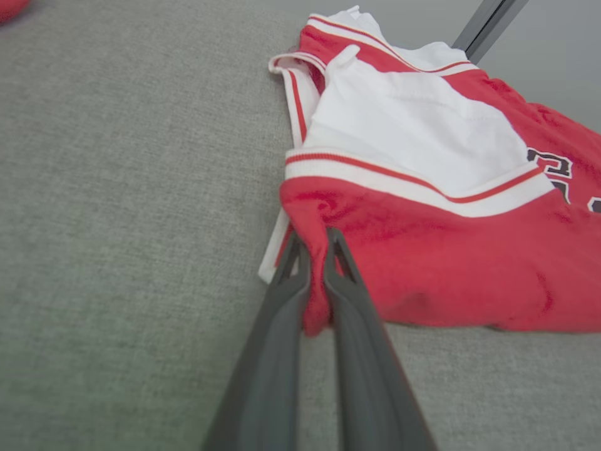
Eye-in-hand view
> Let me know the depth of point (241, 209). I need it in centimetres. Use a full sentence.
Measured from the camera, point (241, 209) is 12.7 centimetres away.
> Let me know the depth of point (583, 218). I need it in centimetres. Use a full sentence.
Measured from the camera, point (583, 218) is 17.1 centimetres away.
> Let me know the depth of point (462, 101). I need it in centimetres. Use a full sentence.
Measured from the camera, point (462, 101) is 18.7 centimetres away.
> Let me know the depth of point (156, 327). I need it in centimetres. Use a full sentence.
Measured from the camera, point (156, 327) is 9.9 centimetres away.
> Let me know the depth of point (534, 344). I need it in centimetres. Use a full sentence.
Measured from the camera, point (534, 344) is 12.9 centimetres away.
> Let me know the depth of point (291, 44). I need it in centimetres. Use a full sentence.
Measured from the camera, point (291, 44) is 21.2 centimetres away.
